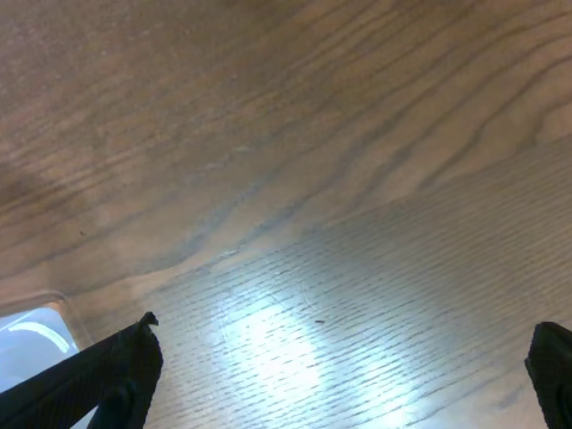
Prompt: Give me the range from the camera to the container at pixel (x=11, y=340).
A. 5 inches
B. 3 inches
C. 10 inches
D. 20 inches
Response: C.

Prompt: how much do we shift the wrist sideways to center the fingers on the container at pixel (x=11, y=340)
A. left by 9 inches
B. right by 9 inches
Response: A.

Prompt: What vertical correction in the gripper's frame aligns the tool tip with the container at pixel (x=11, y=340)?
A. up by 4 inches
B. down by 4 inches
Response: B.

